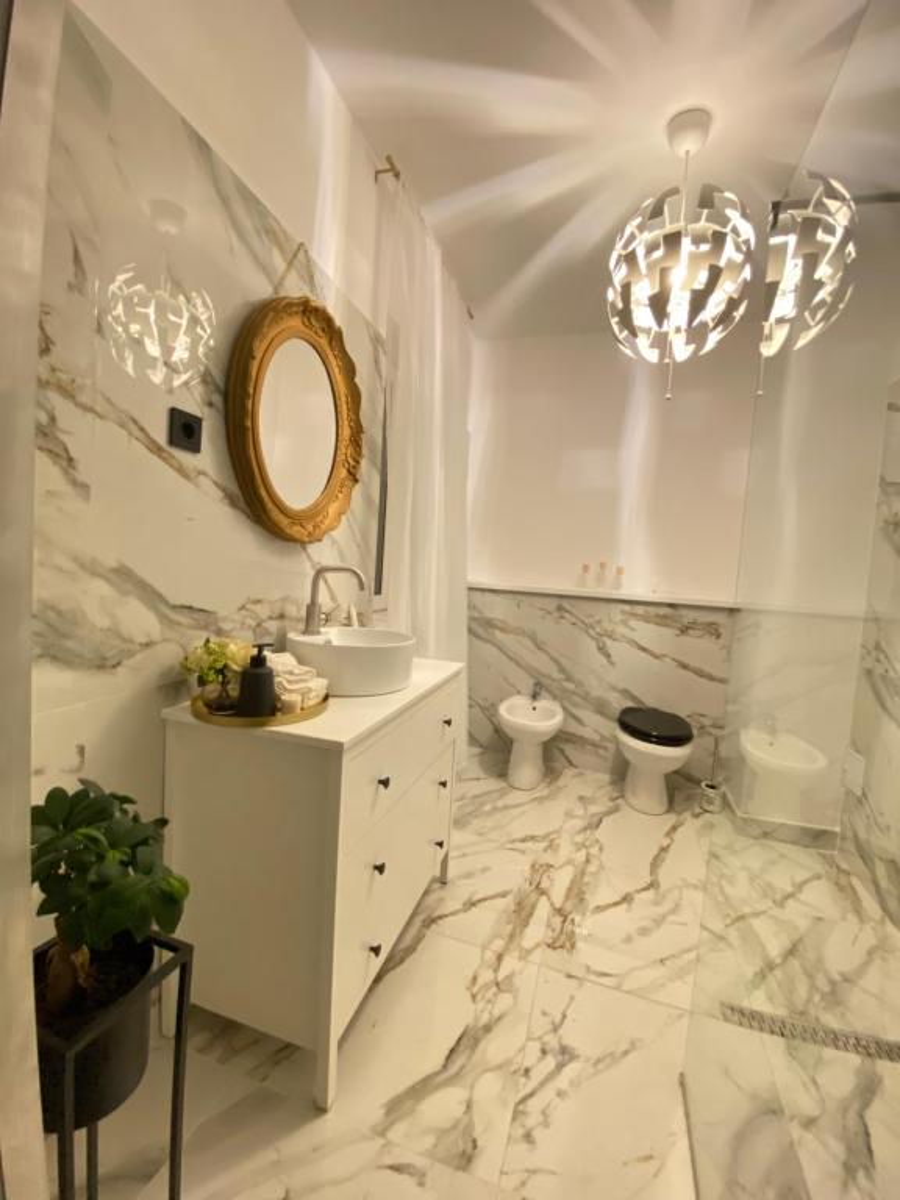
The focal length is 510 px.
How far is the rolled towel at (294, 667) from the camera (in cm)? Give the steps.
Endpoints: (267, 662), (315, 671)
Real size ≈ 11.6 cm
Size in the image = sqrt((315 - 267)^2 + (671 - 662)^2) = 49 px
Distance = focal length * real size / size in the image = 510 * 11.6 / 49 = 120.7 cm
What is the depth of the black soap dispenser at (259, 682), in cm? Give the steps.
Endpoints: (257, 645), (257, 720)
Real size ≈ 16.3 cm
Size in the image = 720 - 645 = 75 px
Distance = focal length * real size / size in the image = 510 * 16.3 / 75 = 110.8 cm
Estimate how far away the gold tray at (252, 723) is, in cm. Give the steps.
Endpoints: (190, 711), (324, 711)
Real size ≈ 29.3 cm
Size in the image = 324 - 190 = 134 px
Distance = focal length * real size / size in the image = 510 * 29.3 / 134 = 111.5 cm
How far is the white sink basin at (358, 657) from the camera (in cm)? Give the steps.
Endpoints: (286, 649), (414, 649)
Real size ≈ 34.2 cm
Size in the image = 414 - 286 = 128 px
Distance = focal length * real size / size in the image = 510 * 34.2 / 128 = 136.3 cm
